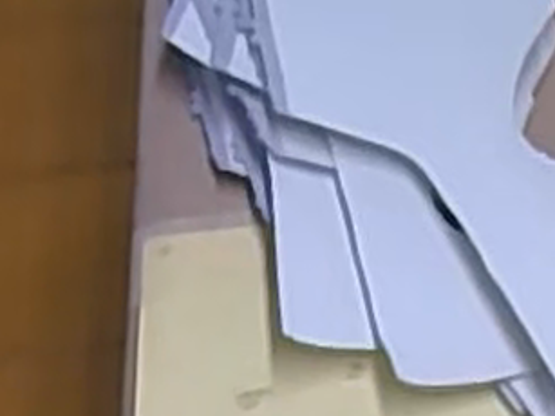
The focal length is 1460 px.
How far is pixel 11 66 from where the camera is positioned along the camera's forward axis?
139.1 centimetres

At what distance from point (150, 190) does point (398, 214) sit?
7.1cm

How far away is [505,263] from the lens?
1.143 ft

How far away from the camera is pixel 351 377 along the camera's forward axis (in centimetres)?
34.8

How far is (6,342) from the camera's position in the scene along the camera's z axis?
1254 mm

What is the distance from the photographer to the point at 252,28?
15.55 inches

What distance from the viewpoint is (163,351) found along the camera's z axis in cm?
36.6

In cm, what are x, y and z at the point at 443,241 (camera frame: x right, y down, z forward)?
(4.0, 0.8, 35.6)

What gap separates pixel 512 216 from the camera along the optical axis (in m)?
0.357

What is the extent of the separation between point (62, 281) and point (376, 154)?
928 mm

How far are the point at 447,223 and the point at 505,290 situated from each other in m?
0.024

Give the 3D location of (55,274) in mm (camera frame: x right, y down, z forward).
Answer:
(-185, 54, 1275)

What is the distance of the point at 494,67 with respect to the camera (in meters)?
0.376

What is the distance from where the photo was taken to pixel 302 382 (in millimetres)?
353

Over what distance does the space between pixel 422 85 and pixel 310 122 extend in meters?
0.030

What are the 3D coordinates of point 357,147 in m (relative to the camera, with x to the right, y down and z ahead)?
(0.020, -0.015, 0.366)
